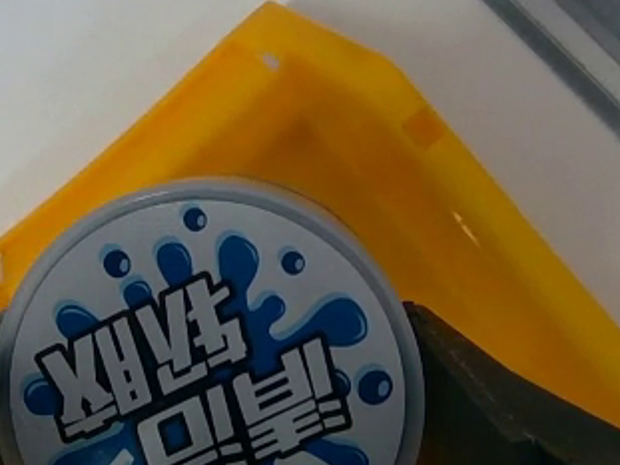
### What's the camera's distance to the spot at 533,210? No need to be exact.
Around 24 centimeters.

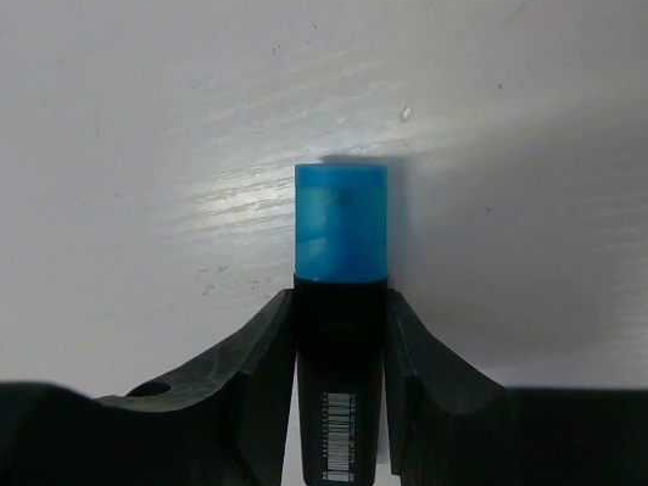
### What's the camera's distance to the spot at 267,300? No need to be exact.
Around 16 centimeters.

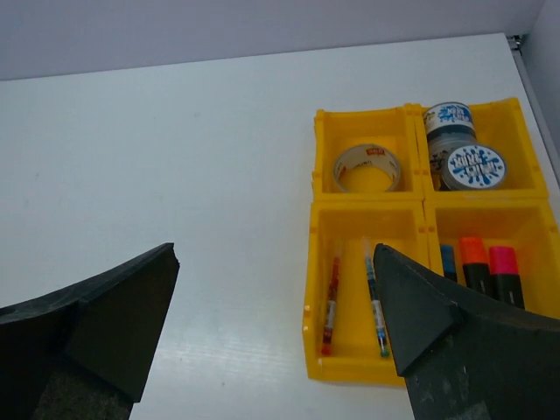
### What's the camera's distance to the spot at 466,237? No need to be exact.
Around 40 centimeters.

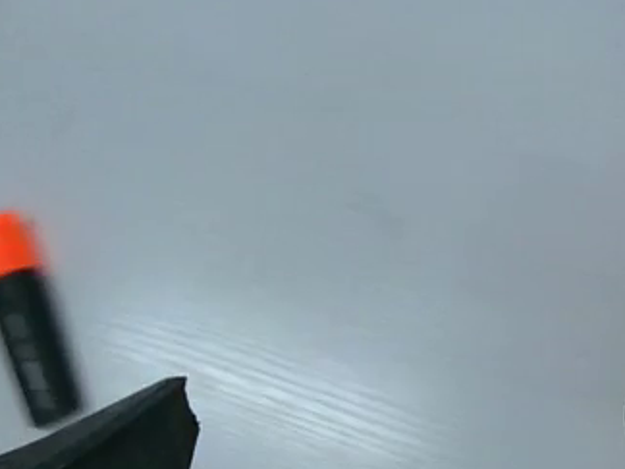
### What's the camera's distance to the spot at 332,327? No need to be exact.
Around 35 centimeters.

